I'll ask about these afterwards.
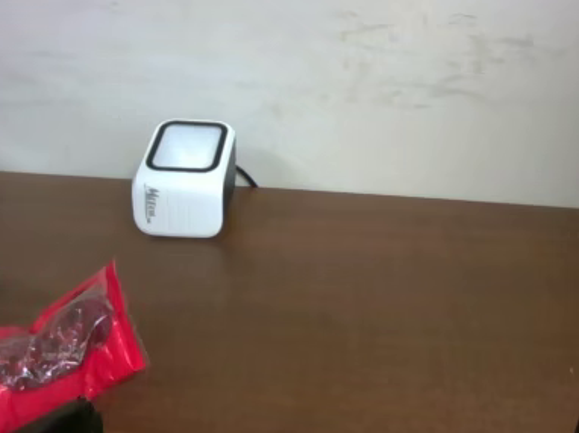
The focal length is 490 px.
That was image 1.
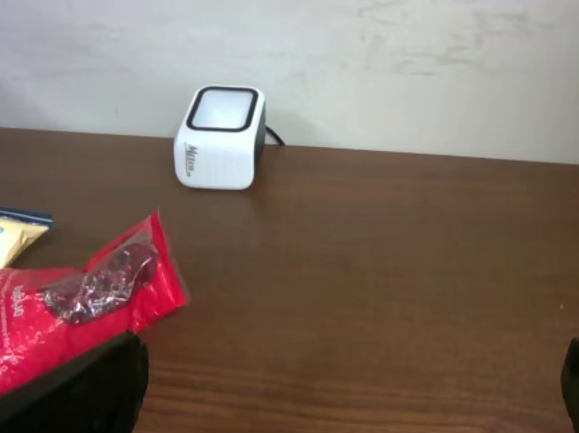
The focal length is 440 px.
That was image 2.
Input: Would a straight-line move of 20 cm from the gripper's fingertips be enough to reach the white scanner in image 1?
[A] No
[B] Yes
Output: A
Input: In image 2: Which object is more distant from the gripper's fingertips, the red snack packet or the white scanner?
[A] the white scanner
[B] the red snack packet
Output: A
